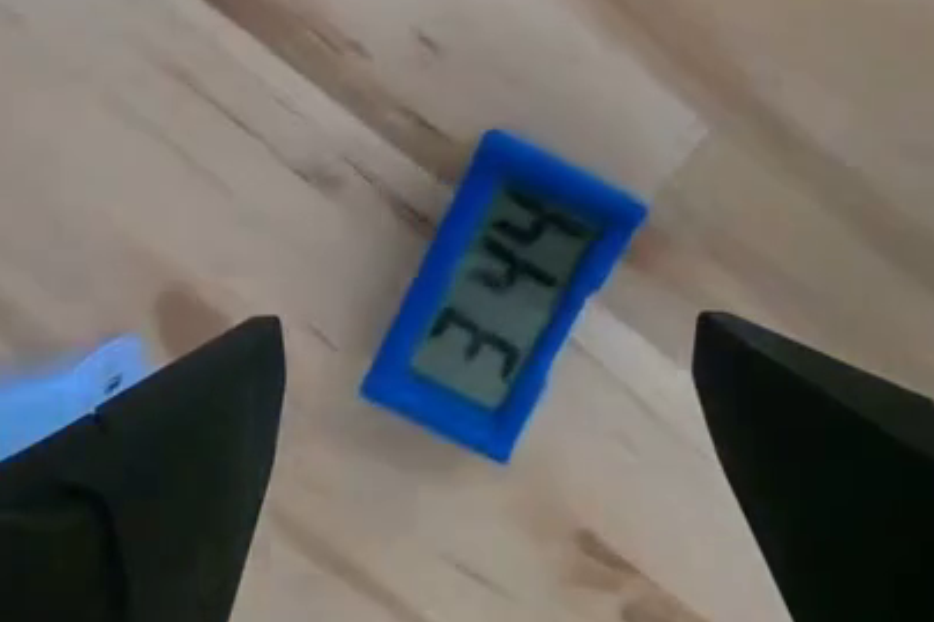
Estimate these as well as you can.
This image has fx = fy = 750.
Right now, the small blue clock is 4.5 centimeters from the gripper tips.
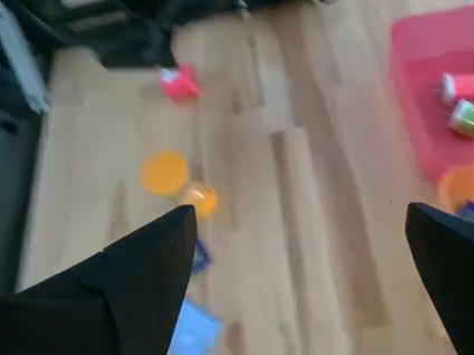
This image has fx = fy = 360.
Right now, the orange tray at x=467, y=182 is 30.6 centimeters from the gripper tips.
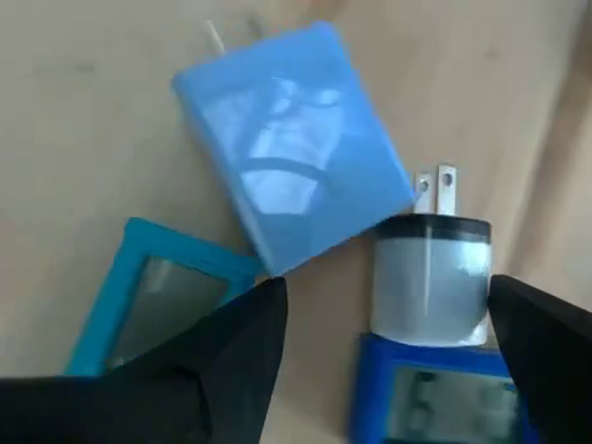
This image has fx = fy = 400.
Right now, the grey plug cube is 1.0 centimeters from the gripper tips.
